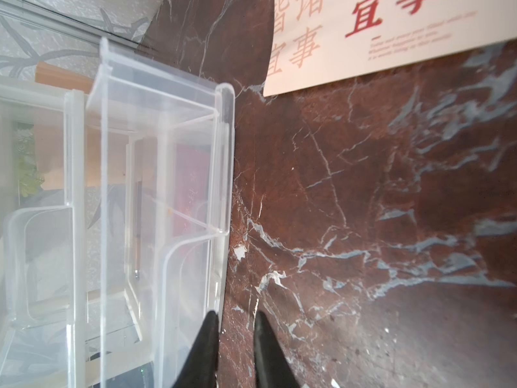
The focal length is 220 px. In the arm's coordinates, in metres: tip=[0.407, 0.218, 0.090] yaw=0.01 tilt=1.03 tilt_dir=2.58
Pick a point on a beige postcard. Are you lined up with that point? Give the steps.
Beige postcard: at (336, 39)
Where the gripper would land if lowered straight down: (337, 281)
Error right in the picture ≈ 0.003 m
Error up in the picture ≈ 0.144 m
Picture right, in the arm's axes = (cos(yaw), sin(yaw)) = (cos(0.01), sin(0.01)) = (1.000, 0.010)
Picture up, in the arm's axes = (-sin(yaw), cos(yaw)) = (-0.010, 1.000)
Move = error right × picture right + error up × picture up = 0.003 × (1.000, 0.010) + 0.144 × (-0.010, 1.000) = (0.002, 0.144) m
Goal = tip + move = (0.407, 0.218) + (0.002, 0.144) = (0.409, 0.362) m
Length of the move = √(0.002² + 0.144²) = 0.144 m
Lined up (within 0.02 m)? 0.144 ≥ 0.02, so no
